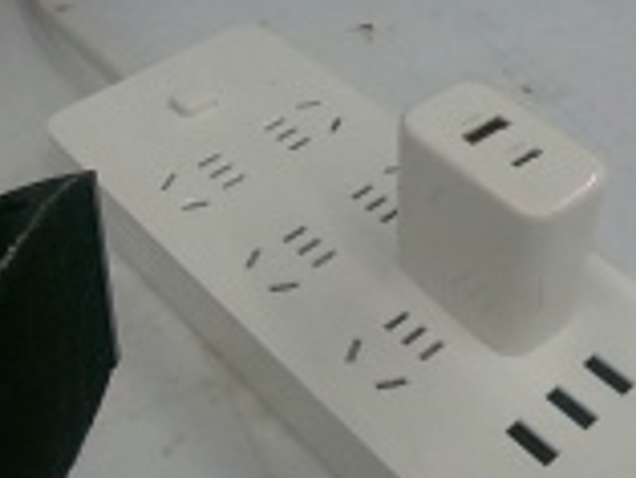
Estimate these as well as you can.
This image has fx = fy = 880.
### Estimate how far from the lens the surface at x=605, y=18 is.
about 0.365 m

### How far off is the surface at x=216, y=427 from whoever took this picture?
about 0.237 m

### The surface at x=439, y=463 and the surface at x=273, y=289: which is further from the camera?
the surface at x=273, y=289

